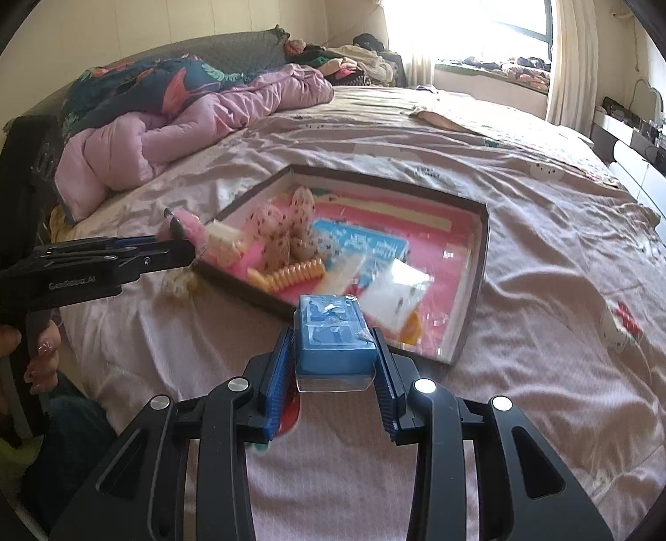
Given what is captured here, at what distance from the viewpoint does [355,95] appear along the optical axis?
1.215 meters

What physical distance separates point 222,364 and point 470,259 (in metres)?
0.270

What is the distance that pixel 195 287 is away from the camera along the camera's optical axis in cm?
25.4

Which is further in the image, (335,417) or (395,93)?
(395,93)

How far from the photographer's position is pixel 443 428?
2.25 inches

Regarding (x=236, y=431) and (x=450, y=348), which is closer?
(x=236, y=431)

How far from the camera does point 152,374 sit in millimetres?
184

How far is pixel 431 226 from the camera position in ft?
1.022

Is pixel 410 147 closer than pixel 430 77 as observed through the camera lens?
Yes

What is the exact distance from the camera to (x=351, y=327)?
106 millimetres

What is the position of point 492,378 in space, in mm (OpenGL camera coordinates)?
(128, -86, -172)

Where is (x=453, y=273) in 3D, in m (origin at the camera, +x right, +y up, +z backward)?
(0.126, -0.003, -0.256)

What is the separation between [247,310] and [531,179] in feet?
1.817

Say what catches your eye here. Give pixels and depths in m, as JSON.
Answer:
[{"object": "pink quilt", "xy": [182, 129], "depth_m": 0.625}, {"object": "tray", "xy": [482, 263], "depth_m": 0.214}, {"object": "small blue box", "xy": [333, 336], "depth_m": 0.101}]

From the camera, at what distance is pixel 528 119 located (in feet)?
3.010

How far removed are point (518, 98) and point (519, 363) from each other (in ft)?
9.179

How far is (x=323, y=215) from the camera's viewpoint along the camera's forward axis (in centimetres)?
34.5

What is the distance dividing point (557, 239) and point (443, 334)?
24.7 cm
